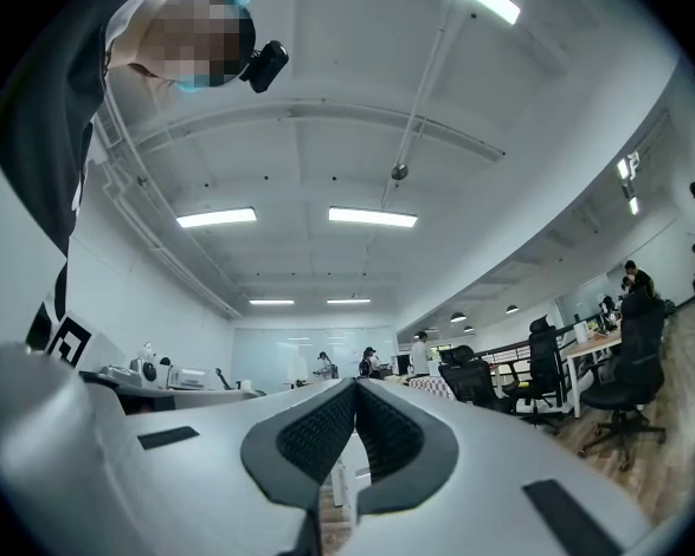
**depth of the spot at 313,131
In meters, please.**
roughly 1.95 m

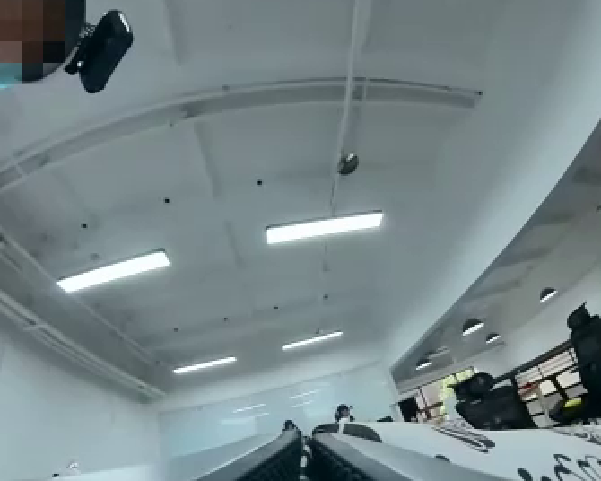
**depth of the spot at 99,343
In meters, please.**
roughly 3.85 m

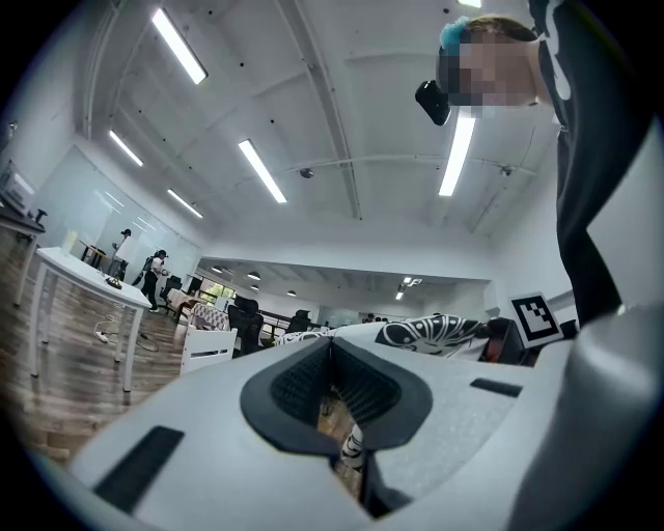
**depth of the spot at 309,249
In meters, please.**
roughly 3.57 m

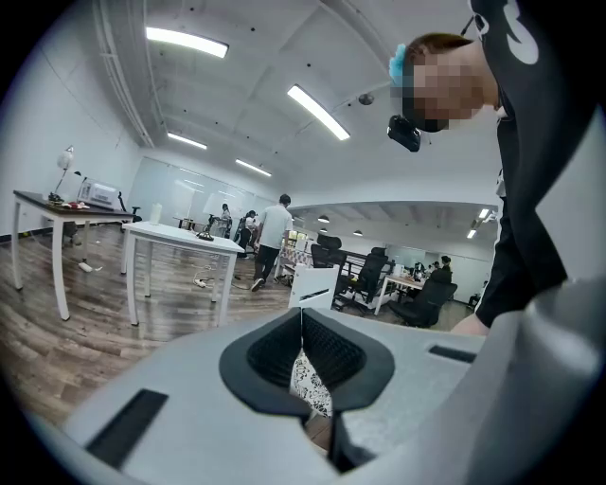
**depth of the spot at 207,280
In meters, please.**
roughly 1.96 m

